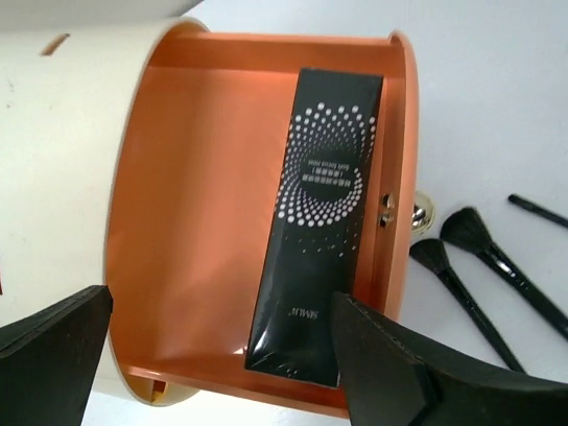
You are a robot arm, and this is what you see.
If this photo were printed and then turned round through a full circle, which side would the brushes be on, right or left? right
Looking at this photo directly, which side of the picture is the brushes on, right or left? right
